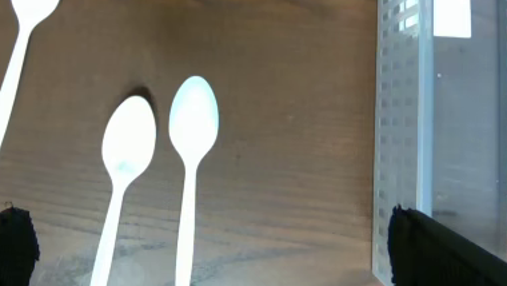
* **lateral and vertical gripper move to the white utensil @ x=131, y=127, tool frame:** left 5.5 centimetres; down 10.0 centimetres
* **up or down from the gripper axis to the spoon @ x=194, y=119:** down
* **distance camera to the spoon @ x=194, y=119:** 32.9 centimetres
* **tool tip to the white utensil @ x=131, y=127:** 23.0 centimetres
